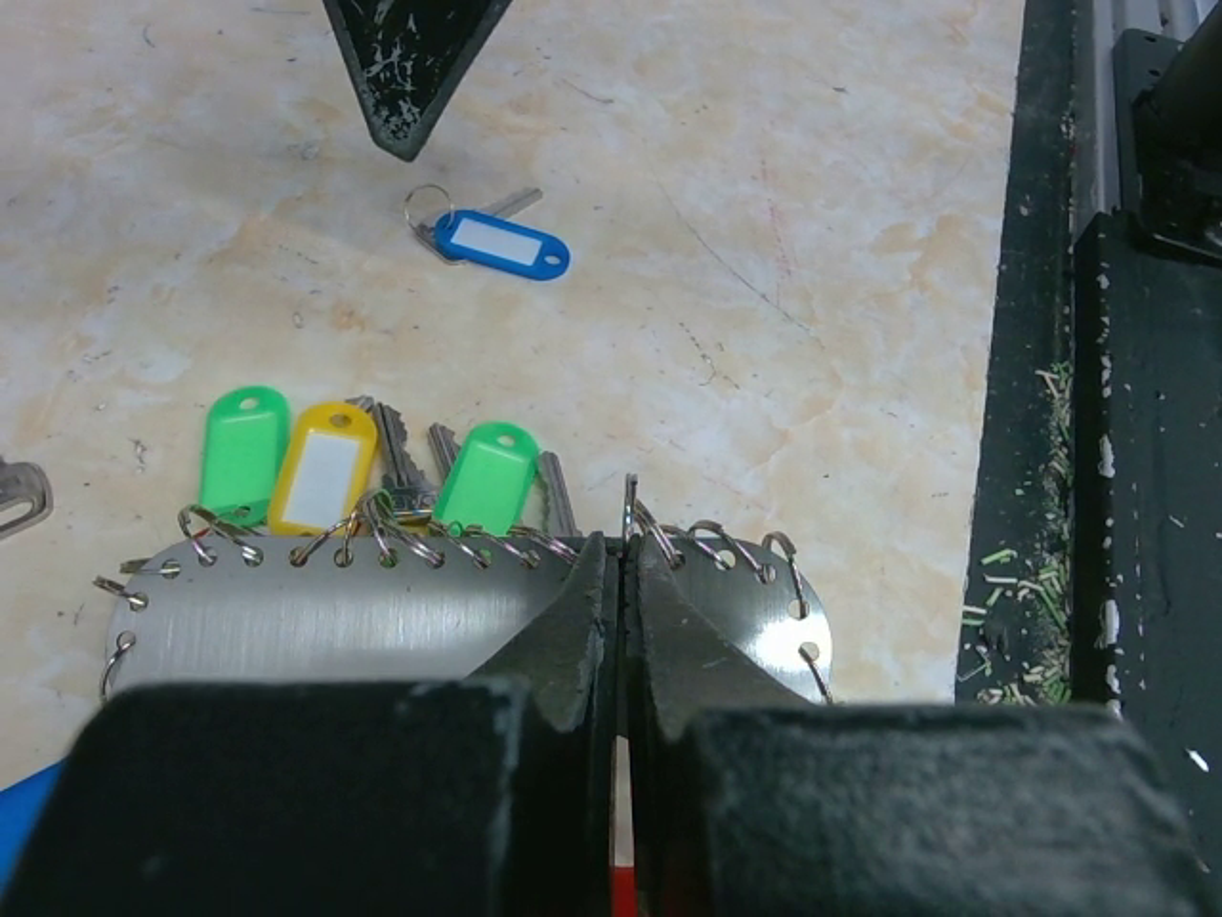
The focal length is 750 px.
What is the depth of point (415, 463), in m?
0.21
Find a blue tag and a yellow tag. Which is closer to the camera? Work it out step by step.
Blue tag: at (478, 237), depth ≈ 26.3 cm
Yellow tag: at (325, 476), depth ≈ 19.9 cm
Depths: 19.9 < 26.3
Closer: yellow tag
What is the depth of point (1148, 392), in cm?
26.8
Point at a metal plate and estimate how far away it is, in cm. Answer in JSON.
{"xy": [222, 621], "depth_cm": 15.2}
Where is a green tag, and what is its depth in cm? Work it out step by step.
Position in the image: (249, 419)
Endpoints: (205, 450), (281, 458)
Size in pixels = √((281 - 205)² + (458 - 450)²) = 76 px
Actual size ≈ 2.1 cm
Depth = focal length × actual size / size in pixels = 750 × 2.1 / 76 = 20.7 cm
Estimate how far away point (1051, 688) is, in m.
0.22
